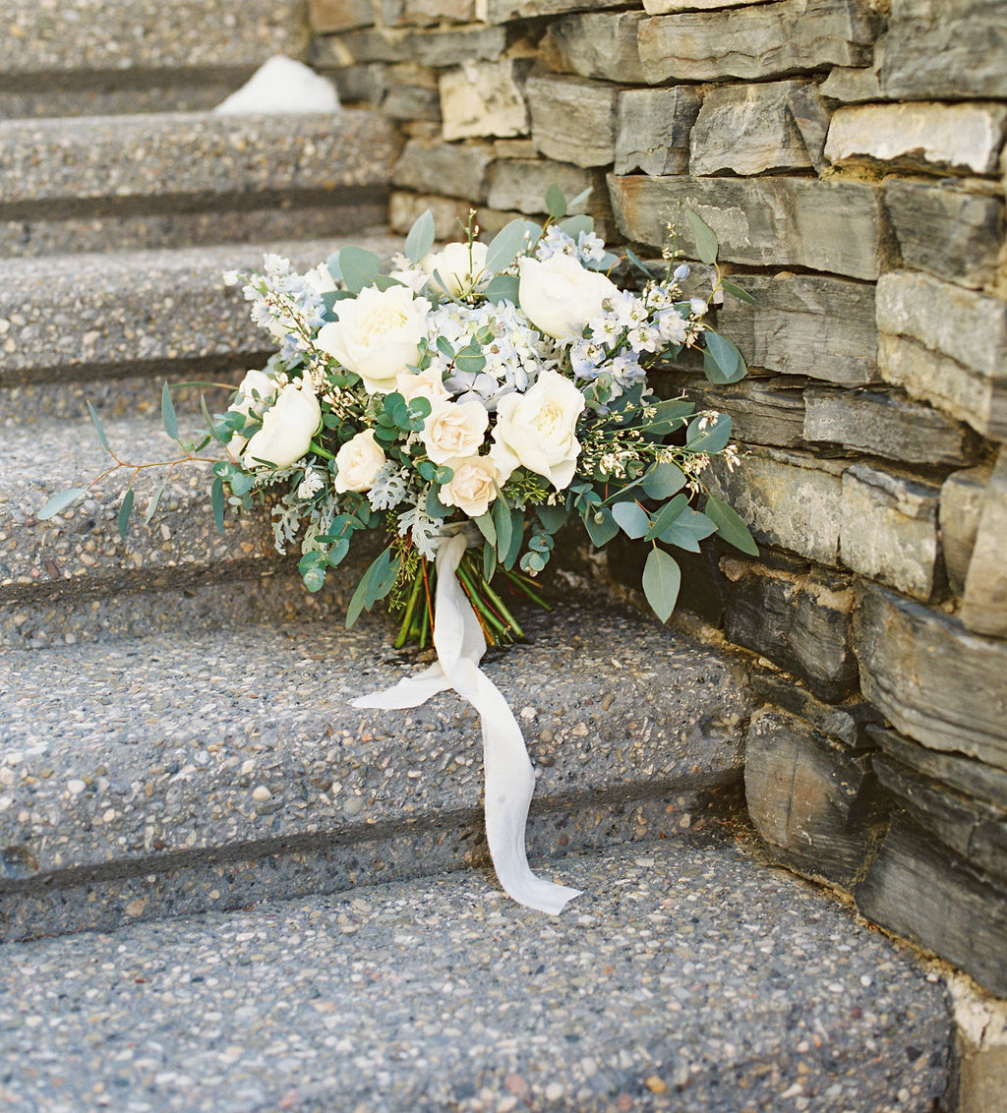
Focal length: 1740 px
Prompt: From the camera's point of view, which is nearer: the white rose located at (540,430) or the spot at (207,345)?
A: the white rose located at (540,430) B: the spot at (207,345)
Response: A

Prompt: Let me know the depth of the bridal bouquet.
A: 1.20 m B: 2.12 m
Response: A

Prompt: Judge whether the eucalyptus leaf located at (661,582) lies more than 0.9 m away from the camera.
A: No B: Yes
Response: B

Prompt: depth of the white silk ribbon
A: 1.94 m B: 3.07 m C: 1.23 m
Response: C

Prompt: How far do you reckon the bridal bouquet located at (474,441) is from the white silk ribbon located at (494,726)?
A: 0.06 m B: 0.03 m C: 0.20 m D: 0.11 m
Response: C

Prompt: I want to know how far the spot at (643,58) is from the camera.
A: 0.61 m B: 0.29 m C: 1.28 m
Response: C

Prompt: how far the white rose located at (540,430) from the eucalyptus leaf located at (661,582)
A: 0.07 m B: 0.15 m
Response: B

